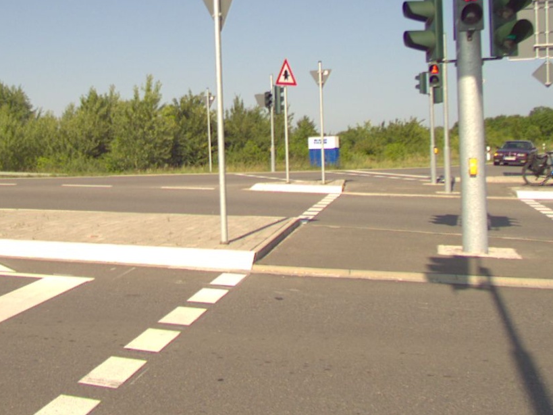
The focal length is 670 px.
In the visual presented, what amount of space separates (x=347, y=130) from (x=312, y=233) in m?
51.4

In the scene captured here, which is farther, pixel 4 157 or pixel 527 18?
pixel 4 157

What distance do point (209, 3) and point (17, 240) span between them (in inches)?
148

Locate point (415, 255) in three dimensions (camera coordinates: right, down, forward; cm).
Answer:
(152, 51, 829)

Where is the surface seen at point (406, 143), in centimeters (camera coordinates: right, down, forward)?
(1141, -577, 6523)

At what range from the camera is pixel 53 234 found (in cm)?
880

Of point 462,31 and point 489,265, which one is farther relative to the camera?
point 462,31

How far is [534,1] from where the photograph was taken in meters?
8.36

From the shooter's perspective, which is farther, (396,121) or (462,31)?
(396,121)

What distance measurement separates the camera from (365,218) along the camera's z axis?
12624 millimetres

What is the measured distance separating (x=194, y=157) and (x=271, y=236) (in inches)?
1285

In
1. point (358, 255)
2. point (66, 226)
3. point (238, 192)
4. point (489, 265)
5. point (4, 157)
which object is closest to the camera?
point (489, 265)

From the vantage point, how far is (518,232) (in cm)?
1086

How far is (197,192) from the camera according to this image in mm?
17918

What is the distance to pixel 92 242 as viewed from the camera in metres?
8.06

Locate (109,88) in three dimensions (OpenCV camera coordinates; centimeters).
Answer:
(-1110, -765, 4366)

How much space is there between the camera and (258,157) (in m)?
43.2

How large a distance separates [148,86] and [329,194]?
22164mm

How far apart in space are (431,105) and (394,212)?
8.54 meters

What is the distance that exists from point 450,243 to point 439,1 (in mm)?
3007

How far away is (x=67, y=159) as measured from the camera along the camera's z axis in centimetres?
3809

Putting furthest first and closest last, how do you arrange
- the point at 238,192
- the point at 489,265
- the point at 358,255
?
1. the point at 238,192
2. the point at 358,255
3. the point at 489,265

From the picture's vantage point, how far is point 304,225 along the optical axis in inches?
453
